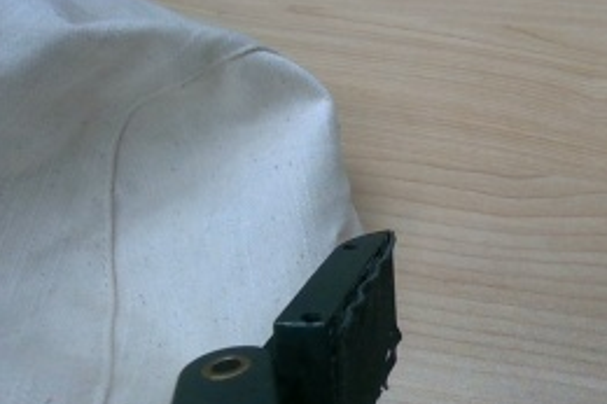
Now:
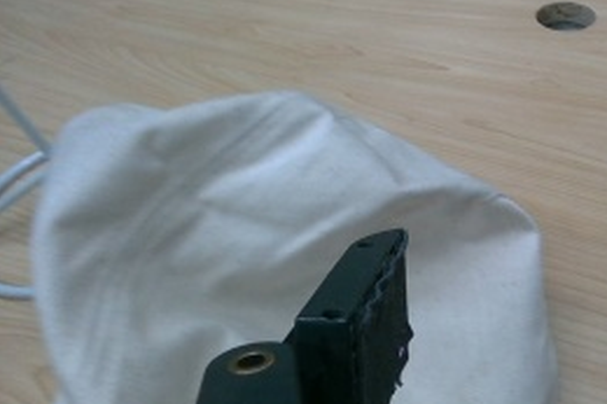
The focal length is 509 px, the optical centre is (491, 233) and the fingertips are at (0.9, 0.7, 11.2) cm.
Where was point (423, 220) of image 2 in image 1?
[158, 91]
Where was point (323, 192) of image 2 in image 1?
out of view
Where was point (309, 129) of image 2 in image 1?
out of view
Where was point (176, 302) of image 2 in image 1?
out of view
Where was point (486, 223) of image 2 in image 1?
[253, 91]
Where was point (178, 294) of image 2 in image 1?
out of view
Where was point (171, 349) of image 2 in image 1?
out of view
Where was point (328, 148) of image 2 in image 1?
out of view
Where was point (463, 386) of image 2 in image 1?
[214, 303]
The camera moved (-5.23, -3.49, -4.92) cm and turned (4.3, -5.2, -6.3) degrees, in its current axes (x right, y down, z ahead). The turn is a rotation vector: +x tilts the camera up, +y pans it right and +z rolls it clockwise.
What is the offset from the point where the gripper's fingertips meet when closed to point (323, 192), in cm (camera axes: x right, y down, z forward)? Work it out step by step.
Same point in image 1: out of view, so can't triangulate
Estimated depth ≈ 17.8 cm
Right of the camera = (x − centre x) × depth / focal length = (323 − 491) × 17.8 / 509 = -5.9 cm
Down from the camera = (y − centre y) × depth / focal length = (192 − 233) × 17.8 / 509 = -1.4 cm
From the fingertips = (right, down, depth) − fingertips = (-5.9, -1.4, 17.8) − (0.9, 0.7, 11.2) = (-6.8, -2.1, 6.6) cm
Between the fingers? no
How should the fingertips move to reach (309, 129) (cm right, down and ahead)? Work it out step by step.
Same point in image 1: out of view, so can't triangulate
Estimated depth ≈ 18.4 cm
Right of the camera = (x − centre x) × depth / focal length = (309 − 491) × 18.4 / 509 = -6.6 cm
Down from the camera = (y − centre y) × depth / focal length = (129 − 233) × 18.4 / 509 = -3.8 cm
From the fingertips = (right, down, depth) − fingertips = (-6.6, -3.8, 18.4) − (0.9, 0.7, 11.2) = (-7.5, -4.5, 7.2) cm
Between the fingers? no
